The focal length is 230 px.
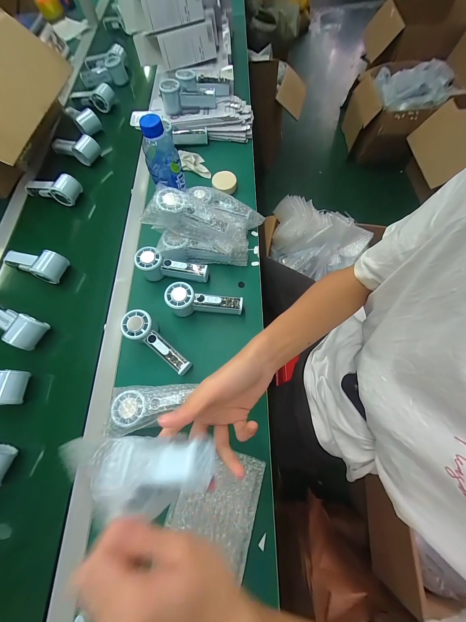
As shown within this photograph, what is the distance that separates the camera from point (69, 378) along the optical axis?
0.524 metres

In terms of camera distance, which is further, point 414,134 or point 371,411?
point 414,134

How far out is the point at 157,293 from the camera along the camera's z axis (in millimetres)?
524

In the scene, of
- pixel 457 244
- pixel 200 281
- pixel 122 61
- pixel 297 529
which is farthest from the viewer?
pixel 297 529

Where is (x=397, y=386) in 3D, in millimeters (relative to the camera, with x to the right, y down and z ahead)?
(207, 95, 291)

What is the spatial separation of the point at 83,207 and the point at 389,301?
790 mm

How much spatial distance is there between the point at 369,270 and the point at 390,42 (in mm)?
2050

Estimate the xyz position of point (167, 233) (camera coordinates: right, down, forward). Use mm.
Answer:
(-142, -168, 500)

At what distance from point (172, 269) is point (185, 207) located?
0.128 m

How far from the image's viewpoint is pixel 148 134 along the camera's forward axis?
420 millimetres

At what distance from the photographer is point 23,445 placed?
435 millimetres

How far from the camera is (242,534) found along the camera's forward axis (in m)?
0.350

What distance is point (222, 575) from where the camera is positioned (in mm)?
184

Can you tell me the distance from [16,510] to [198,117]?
39.33 inches

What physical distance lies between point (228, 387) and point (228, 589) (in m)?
0.149

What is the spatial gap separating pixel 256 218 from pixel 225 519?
0.577 metres

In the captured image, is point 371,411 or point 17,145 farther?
point 17,145

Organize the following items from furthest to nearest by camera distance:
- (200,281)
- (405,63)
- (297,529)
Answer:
(405,63), (297,529), (200,281)

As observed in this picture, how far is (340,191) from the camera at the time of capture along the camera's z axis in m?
1.629

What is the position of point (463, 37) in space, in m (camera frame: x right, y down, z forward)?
(1.379, -1.634, 1.381)

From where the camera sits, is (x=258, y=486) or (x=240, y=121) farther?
(x=240, y=121)

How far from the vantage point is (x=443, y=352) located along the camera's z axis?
220 mm

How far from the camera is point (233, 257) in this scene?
20.23 inches
